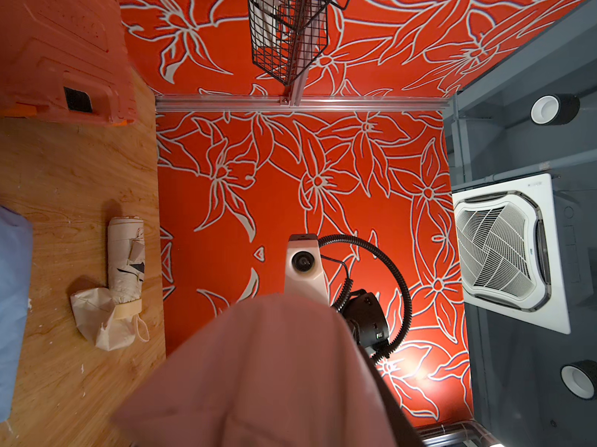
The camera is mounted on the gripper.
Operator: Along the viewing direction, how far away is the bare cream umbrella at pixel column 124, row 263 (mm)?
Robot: Roughly 427 mm from the viewpoint.
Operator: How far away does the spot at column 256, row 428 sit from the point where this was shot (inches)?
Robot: Depth: 3 in.
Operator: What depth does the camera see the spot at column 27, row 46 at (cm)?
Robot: Depth: 23 cm.
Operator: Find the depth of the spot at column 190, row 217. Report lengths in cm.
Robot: 75 cm, roughly.
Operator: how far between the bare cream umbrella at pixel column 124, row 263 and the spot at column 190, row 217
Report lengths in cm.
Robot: 34 cm or so.
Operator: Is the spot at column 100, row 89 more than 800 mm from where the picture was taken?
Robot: Nope
